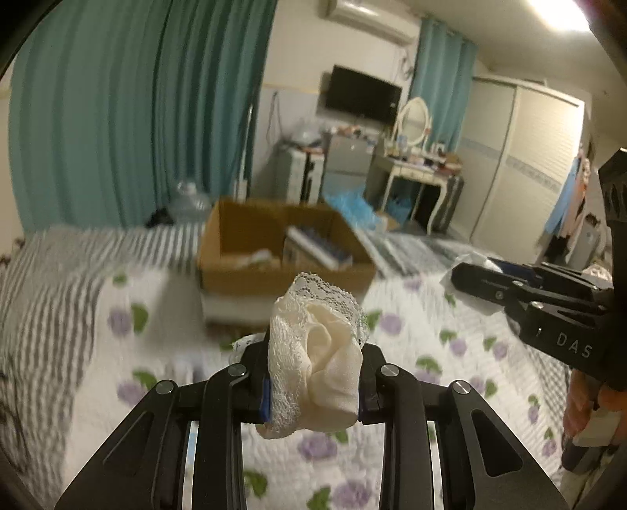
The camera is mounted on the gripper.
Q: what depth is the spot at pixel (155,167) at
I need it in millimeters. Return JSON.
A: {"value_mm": 1578}
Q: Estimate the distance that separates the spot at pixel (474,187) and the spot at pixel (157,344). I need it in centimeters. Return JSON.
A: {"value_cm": 282.7}
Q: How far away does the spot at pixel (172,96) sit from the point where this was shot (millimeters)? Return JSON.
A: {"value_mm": 1340}
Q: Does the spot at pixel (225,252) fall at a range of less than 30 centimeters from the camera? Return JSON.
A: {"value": false}
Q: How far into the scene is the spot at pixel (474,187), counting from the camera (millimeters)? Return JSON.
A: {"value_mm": 2077}
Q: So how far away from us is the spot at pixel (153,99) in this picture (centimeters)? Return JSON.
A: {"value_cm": 124.4}
